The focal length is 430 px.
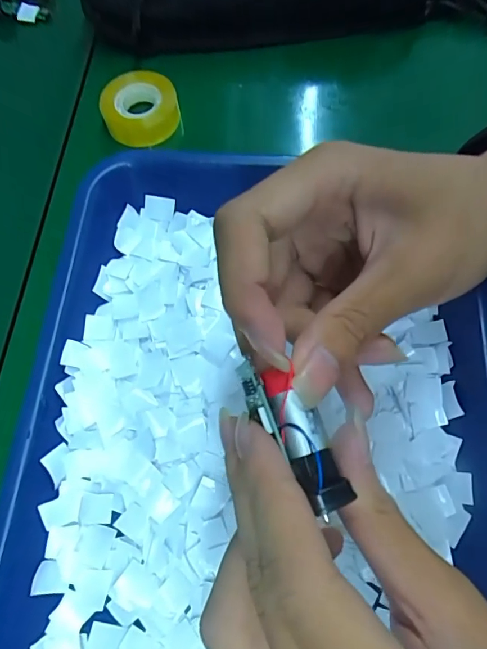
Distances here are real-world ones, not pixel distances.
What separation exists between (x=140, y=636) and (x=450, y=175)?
25.0 centimetres

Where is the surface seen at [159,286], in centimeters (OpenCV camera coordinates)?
(-5.2, -2.4, 26.5)

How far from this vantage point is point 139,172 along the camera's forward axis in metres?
0.28

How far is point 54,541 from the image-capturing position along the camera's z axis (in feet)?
0.71

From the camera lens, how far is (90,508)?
22.9 cm

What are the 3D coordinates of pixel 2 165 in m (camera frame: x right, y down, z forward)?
(-0.251, -0.165, 0.443)

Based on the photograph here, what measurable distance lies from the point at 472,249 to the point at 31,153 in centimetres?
45.8

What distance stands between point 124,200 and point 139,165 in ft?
0.09

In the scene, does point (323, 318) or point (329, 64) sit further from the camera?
point (329, 64)

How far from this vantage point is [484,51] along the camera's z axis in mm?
358

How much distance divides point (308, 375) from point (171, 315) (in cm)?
13.9

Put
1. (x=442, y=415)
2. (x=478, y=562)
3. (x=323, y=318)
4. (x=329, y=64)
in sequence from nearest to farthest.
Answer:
(x=323, y=318) → (x=478, y=562) → (x=442, y=415) → (x=329, y=64)

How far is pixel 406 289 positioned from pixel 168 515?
0.17 m

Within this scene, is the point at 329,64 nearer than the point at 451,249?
No

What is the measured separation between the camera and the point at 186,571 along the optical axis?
218 mm

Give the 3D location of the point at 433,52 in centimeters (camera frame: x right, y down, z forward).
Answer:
(16.5, -23.7, 37.1)

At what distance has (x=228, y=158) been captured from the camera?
27.9 cm

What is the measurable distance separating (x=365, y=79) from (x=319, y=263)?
0.30 meters

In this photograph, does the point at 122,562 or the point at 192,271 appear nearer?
the point at 122,562

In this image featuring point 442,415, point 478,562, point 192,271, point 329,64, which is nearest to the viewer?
point 478,562

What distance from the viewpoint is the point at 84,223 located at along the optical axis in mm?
264

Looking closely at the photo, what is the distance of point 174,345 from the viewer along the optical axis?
0.24 metres

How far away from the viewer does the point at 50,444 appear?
8.89 inches
